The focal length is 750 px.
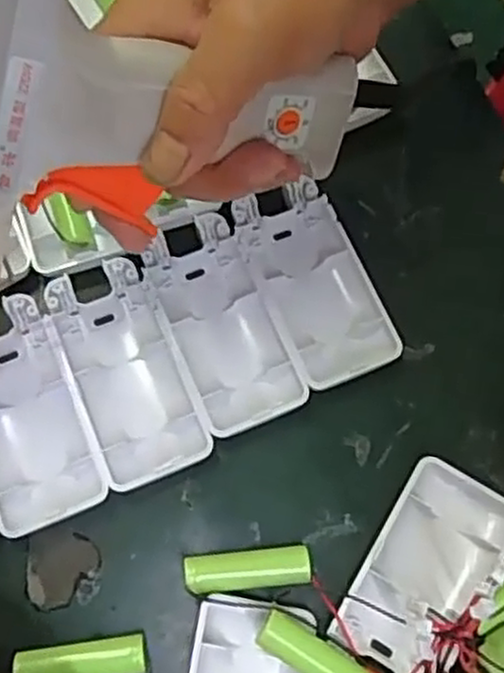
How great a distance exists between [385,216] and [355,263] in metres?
0.04

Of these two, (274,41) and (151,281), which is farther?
(151,281)

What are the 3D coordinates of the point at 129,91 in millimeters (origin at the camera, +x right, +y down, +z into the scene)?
(-39, -78, 234)

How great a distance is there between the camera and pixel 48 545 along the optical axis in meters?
0.30

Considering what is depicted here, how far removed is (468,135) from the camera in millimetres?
368

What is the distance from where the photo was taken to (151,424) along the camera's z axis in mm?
317

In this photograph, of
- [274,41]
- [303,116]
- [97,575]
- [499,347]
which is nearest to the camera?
[274,41]

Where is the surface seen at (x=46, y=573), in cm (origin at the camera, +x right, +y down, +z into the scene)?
(-8.4, 9.6, 30.1)

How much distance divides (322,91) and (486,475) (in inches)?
6.80

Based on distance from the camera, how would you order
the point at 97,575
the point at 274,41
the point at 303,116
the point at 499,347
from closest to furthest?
the point at 274,41 < the point at 303,116 < the point at 97,575 < the point at 499,347

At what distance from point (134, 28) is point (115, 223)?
69mm

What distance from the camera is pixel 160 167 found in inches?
9.56

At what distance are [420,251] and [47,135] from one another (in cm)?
18.6

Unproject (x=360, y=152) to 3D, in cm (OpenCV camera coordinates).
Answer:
(5.3, -9.0, 36.6)

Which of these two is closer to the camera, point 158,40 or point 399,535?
point 158,40

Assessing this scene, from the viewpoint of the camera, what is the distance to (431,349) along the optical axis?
0.34 metres

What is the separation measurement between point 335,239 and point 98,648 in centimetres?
20.0

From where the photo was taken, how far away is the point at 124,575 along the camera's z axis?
11.87 inches

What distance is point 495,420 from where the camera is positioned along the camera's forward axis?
330 millimetres

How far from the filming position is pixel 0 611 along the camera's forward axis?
0.29 meters

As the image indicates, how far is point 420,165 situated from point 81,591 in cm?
24.8

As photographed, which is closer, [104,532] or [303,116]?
[303,116]

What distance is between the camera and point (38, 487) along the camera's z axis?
1.003 ft
